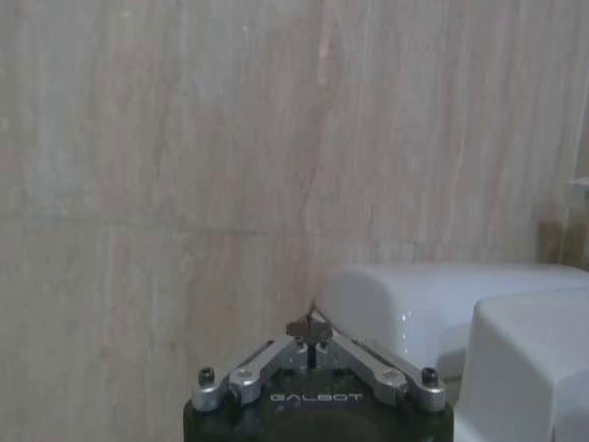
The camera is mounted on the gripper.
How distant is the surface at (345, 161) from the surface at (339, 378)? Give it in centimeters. approximately 31.7 cm
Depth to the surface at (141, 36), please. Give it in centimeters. approximately 31.0 cm
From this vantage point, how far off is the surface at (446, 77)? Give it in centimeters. approximately 50.8 cm
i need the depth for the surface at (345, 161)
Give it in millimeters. approximately 435 mm
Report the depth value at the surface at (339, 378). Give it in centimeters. approximately 14.0 cm
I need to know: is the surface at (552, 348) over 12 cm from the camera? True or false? true
